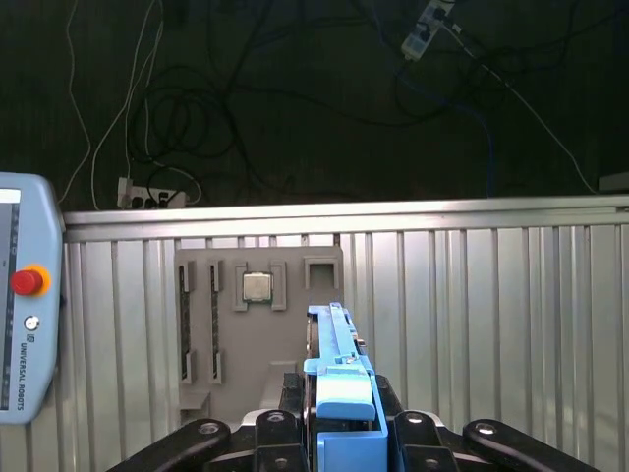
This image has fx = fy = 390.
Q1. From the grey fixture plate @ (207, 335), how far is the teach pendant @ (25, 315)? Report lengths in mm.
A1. roughly 211mm

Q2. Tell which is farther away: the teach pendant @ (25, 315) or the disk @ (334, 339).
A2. the teach pendant

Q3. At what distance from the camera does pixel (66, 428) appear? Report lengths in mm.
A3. roughly 489mm

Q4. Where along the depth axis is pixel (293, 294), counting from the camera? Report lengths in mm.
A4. roughly 478mm

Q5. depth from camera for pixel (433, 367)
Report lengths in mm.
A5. roughly 492mm

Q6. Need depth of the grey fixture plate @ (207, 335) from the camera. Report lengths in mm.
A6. roughly 475mm

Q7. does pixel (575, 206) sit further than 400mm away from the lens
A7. yes

